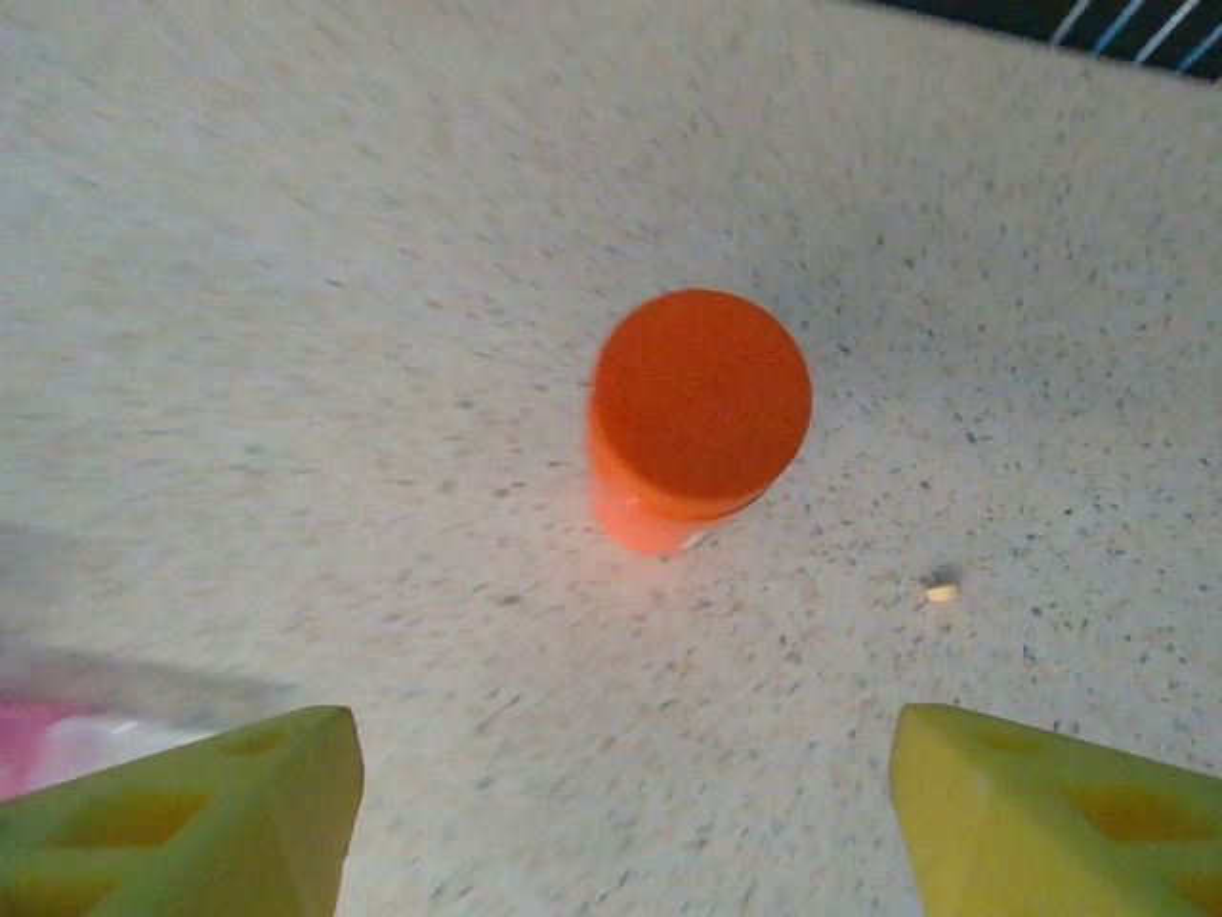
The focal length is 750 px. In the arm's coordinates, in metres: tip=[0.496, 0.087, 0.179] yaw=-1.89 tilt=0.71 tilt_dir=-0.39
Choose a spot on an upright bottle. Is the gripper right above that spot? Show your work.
Upright bottle: at (699, 398)
Spot straight below the gripper: (597, 688)
Error right in the image ≈ 0.021 m
Error up in the image ≈ 0.067 m
Image right, in the arm's axes = (cos(yaw), sin(yaw)) = (cos(-1.89), sin(-1.89)) = (-0.314, -0.949)
Image up, in the arm's axes = (-sin(yaw), cos(yaw)) = (0.949, -0.314)
Move = error right · image right + error up · image up = 0.021 · (-0.314, -0.949) + 0.067 · (0.949, -0.314) = (0.057, -0.041) m
New position = tip + move = (0.496, 0.087) + (0.057, -0.041) = (0.553, 0.046) m
Length of the move = √(0.057² + (-0.041)²) = 0.070 m
Lined up (within 0.02 m)? 0.070 ≥ 0.02, so no
